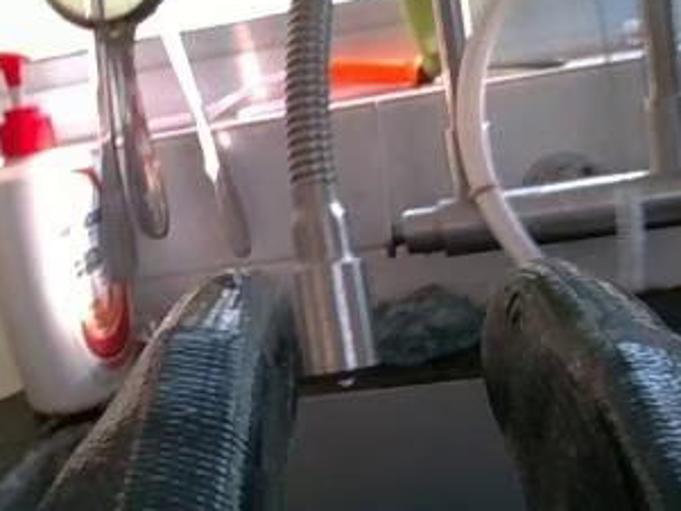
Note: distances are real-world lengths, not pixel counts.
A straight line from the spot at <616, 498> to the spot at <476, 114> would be 14.7 in long.
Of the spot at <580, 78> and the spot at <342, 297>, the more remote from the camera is the spot at <580, 78>.
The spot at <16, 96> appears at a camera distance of 18.7 in.
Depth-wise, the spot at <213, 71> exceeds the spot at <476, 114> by 5.2 in.
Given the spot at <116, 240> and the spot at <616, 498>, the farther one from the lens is the spot at <116, 240>.
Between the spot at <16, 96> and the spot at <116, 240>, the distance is 3.7 in.
